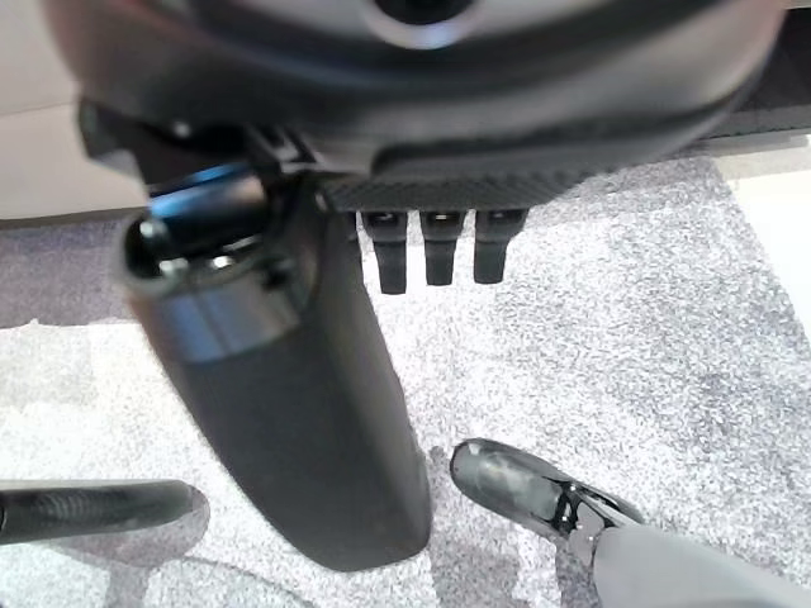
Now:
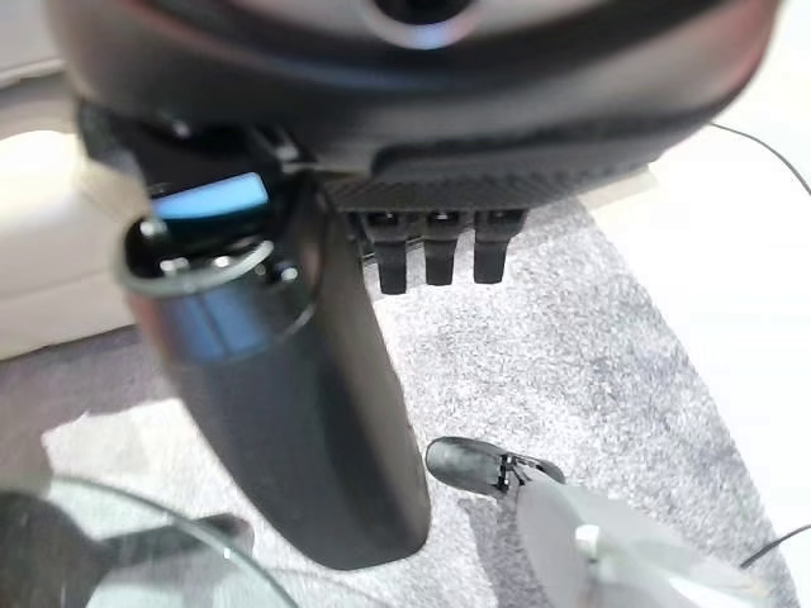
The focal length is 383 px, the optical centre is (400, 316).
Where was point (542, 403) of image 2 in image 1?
[624, 420]
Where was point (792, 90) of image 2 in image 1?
out of view
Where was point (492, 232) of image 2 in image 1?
on the gripper
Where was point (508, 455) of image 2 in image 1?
[570, 482]
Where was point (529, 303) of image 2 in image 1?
[625, 283]
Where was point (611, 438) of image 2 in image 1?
[712, 485]
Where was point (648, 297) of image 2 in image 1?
[789, 305]
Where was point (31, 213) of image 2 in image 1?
out of view
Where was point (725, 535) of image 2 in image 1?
out of view
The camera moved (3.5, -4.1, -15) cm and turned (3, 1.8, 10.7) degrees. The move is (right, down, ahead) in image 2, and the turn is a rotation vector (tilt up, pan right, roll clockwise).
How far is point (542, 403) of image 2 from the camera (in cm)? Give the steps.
In image 1: (624, 420)
Lens distortion: small
Without the rotation = (624, 420) rotated by (-3, -1.8, -10.7) degrees = (628, 397)
Shift in x = 628 - 542 = 86 px
Pixels from centre = 628 - 400 = 228 px
Depth = (focal length * move right - pixels from centre * move ahead) / shift = (383 * 3.5 - 228 * (-15)) / 86 = (1340.5 - (-3420)) / 86 = 4760.5 / 86 = 55.4 cm
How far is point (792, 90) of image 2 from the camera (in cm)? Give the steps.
In image 1: out of view, so can't triangulate
Estimated depth: about 70.8 cm
